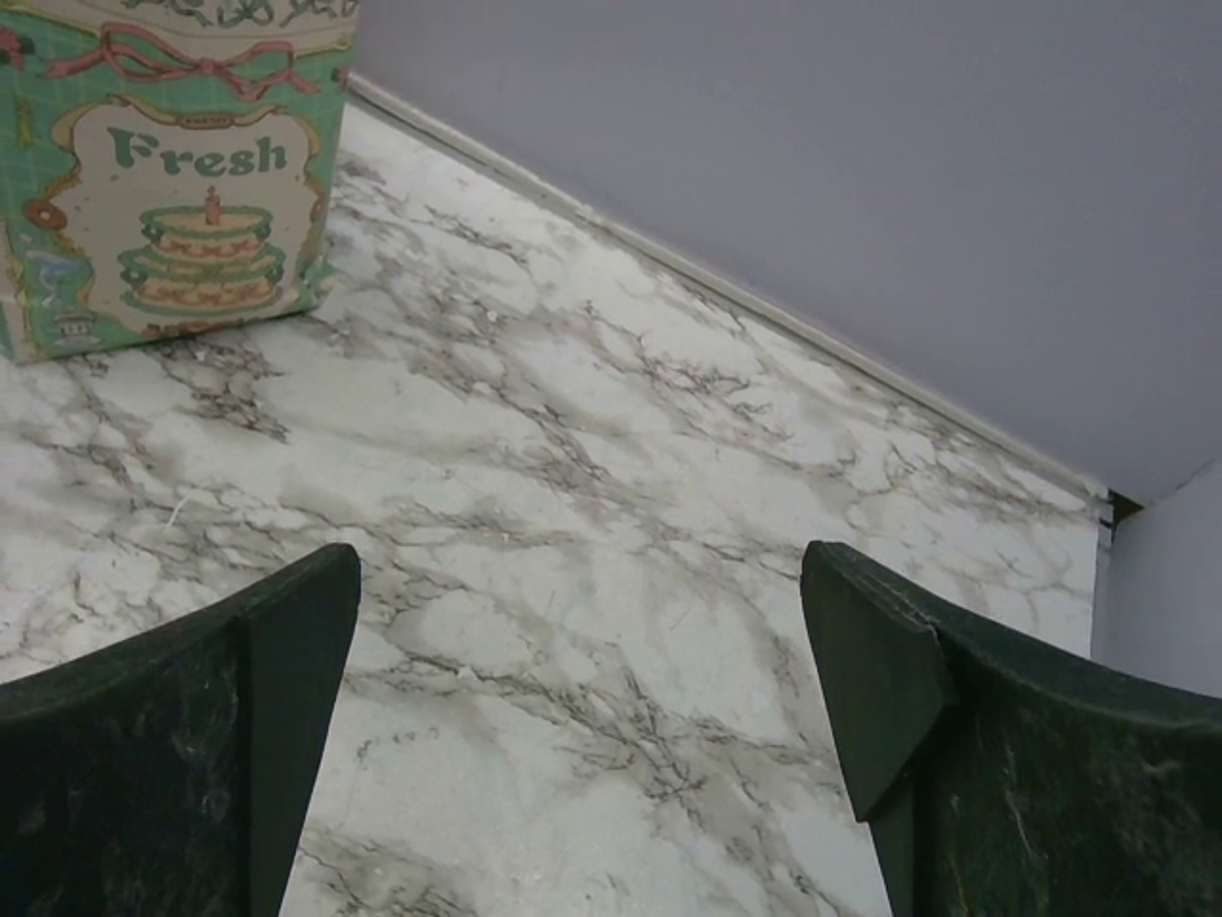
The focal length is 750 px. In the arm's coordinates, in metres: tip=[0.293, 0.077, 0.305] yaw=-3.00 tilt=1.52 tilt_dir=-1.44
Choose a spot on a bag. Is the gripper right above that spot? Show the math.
Bag: pixel (172, 125)
Going straight down, the gripper lands at: (457, 836)
Error right in the image: about -0.185 m
Error up in the image: about 0.279 m
Image right, in the arm's axes = (cos(yaw), sin(yaw)) = (cos(-3.00), sin(-3.00)) = (-0.990, -0.141)
Image up, in the arm's axes = (-sin(yaw), cos(yaw)) = (0.141, -0.990)
Move = error right * image right + error up * image up = -0.185 * (-0.990, -0.141) + 0.279 * (0.141, -0.990) = (0.222, -0.250) m
Target = tip + move = (0.293, 0.077) + (0.222, -0.250) = (0.515, -0.173) m
Length of the move = sqrt(0.222^2 + (-0.250)^2) = 0.334 m
Lined up (within 0.02 m)? 0.334 >= 0.02, so no
